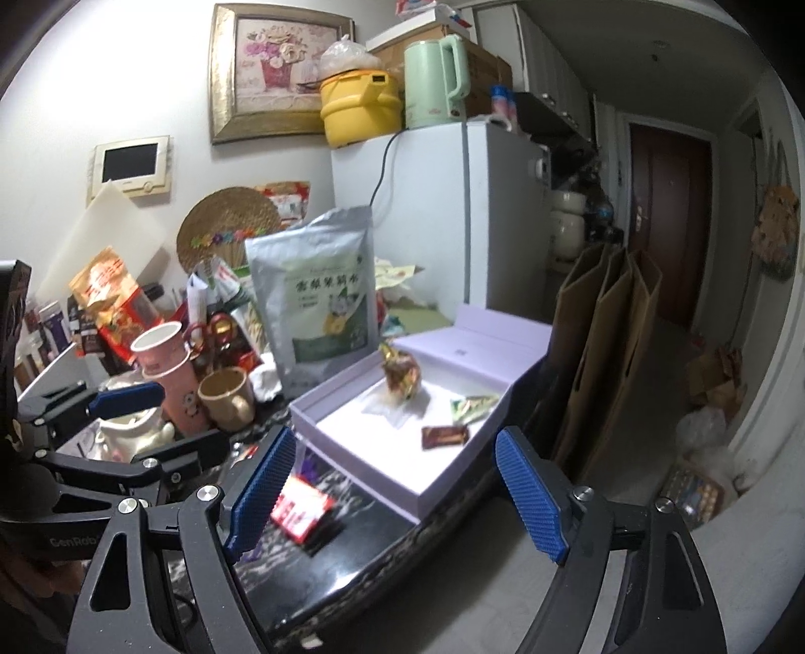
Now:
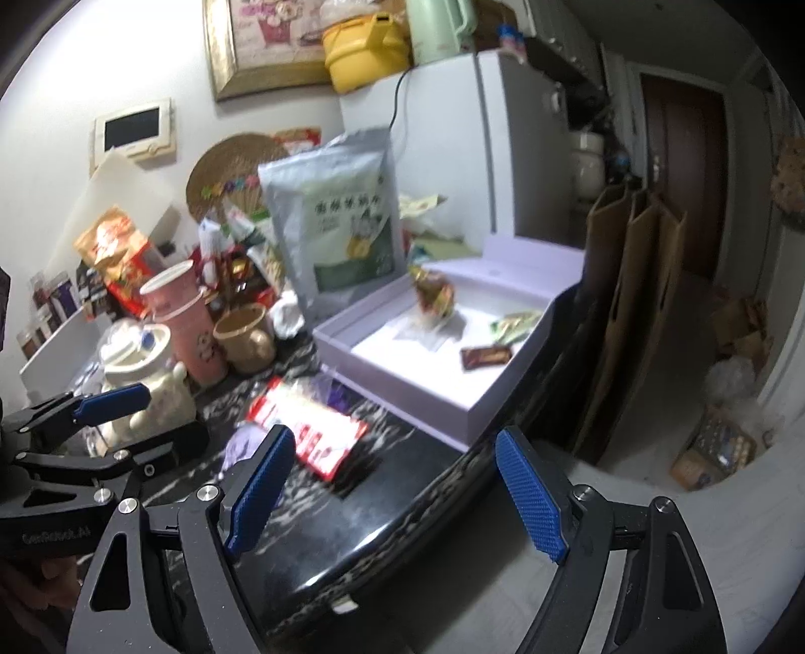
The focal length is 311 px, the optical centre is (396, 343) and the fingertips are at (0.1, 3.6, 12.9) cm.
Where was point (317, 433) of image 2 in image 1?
[290, 502]
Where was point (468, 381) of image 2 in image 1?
[426, 459]
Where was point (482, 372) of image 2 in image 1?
[439, 452]
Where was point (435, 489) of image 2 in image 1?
[389, 554]
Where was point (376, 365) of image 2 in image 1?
[342, 446]
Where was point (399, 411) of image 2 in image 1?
[362, 484]
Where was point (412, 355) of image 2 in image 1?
[377, 432]
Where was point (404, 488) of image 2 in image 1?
[364, 550]
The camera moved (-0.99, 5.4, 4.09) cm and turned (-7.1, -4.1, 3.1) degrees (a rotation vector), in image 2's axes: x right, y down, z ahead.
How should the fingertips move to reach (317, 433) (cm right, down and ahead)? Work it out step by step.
Same point in image 1: (290, 502)
Lens distortion: too large to triangulate
Depth: about 26.5 cm
Right of the camera: about -7.1 cm
Down from the camera: about 8.1 cm
From the fingertips = (right, down, depth) - fingertips = (-7.1, 8.1, 26.5) - (0.1, 3.6, 12.9) = (-7.2, 4.5, 13.6) cm
Between the fingers? no
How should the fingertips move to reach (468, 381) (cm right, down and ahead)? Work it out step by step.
Same point in image 1: (426, 459)
Lens distortion: too large to triangulate
Depth: about 34.2 cm
Right of the camera: about 8.1 cm
Down from the camera: about 4.2 cm
From the fingertips = (right, down, depth) - fingertips = (8.1, 4.2, 34.2) - (0.1, 3.6, 12.9) = (8.0, 0.6, 21.3) cm
Between the fingers? no
